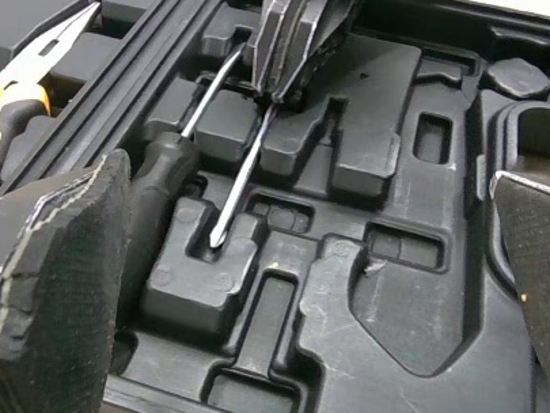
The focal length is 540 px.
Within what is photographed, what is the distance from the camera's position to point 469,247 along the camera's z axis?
19.5 centimetres

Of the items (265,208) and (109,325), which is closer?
(109,325)

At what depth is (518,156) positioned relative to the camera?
231 mm

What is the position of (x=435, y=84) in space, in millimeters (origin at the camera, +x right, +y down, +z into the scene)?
(78, -59, 259)

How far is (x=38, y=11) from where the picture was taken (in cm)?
24.4

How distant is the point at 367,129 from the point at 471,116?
0.181 feet

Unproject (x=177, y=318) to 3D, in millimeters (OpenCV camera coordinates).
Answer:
(-31, 35, 168)

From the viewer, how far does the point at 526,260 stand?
0.298ft

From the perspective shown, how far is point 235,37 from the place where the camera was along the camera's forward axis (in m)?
0.25

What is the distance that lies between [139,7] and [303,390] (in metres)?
0.19

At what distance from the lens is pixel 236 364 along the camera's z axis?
16.5 cm

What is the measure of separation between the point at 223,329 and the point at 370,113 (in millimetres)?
111

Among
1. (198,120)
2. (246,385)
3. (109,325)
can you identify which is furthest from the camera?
(198,120)

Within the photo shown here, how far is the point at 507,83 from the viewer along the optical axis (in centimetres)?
24.8

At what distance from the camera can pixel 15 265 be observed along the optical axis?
2.37 inches

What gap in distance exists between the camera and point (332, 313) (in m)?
0.17

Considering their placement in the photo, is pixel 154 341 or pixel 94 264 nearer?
pixel 94 264

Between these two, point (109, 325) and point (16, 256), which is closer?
point (16, 256)

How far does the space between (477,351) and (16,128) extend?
182 millimetres

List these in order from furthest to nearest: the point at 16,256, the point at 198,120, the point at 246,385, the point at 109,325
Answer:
1. the point at 198,120
2. the point at 246,385
3. the point at 109,325
4. the point at 16,256

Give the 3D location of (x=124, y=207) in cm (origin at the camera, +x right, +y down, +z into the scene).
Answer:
(-2.7, 0.0, 9.6)

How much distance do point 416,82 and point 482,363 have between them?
14.4cm
